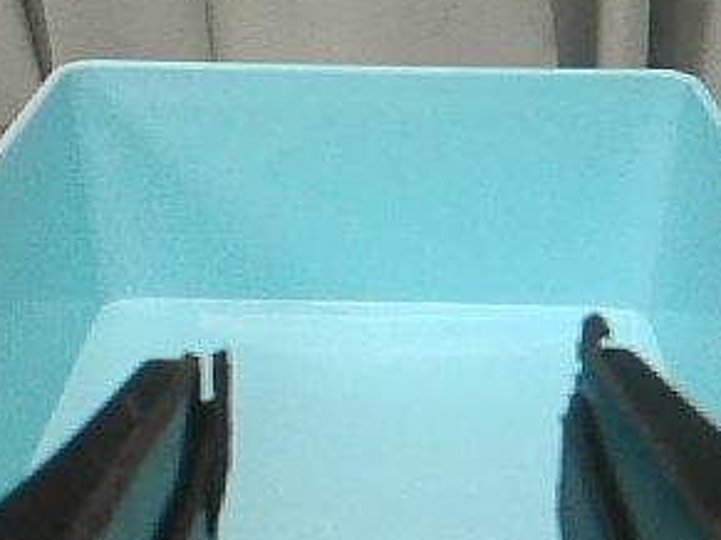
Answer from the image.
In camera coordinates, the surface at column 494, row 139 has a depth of 18 inches.
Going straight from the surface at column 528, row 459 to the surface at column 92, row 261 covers 7 inches.
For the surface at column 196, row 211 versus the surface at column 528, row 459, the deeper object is the surface at column 196, row 211.
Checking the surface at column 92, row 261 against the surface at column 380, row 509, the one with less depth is the surface at column 380, row 509.
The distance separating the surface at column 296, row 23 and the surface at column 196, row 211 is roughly 8 inches.
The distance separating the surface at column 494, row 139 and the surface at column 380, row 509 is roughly 6 inches.
